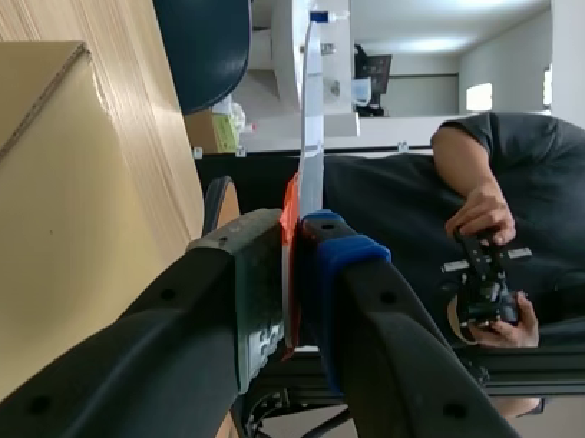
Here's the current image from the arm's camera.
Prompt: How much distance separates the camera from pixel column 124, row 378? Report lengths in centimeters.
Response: 7.2 cm

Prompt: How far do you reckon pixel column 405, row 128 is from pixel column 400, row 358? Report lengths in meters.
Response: 2.588 m

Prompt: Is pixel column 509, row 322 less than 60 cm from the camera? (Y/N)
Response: N

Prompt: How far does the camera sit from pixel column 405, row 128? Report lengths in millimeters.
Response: 2574 mm

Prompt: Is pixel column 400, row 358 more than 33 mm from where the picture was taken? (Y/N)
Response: Y

